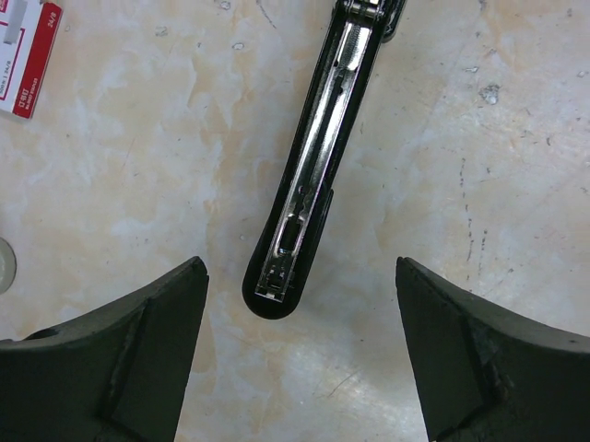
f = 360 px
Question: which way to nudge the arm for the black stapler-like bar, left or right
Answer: right

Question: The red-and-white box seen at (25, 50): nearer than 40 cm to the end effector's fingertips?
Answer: Yes.

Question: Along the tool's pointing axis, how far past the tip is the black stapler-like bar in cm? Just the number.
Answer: 8.4

